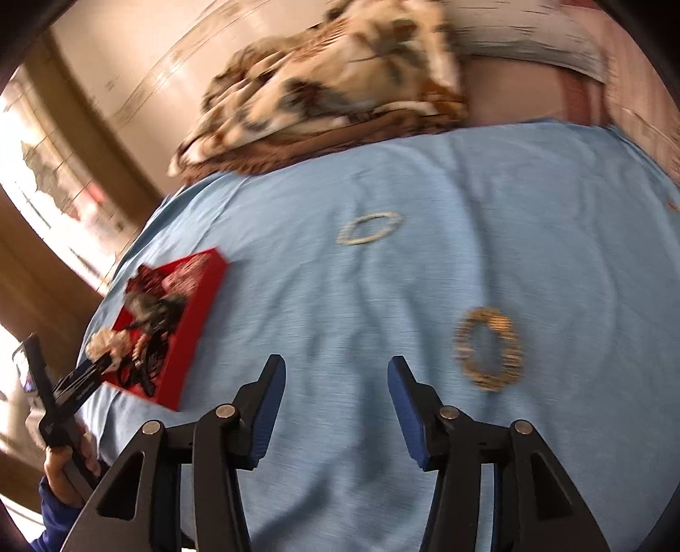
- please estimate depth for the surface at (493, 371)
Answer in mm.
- 158mm
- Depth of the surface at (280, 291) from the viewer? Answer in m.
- 0.294m
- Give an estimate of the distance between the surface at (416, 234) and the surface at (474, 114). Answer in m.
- 0.372m
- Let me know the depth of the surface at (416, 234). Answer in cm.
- 27.0cm
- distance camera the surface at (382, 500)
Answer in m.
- 0.133m
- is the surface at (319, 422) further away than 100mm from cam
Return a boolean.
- True
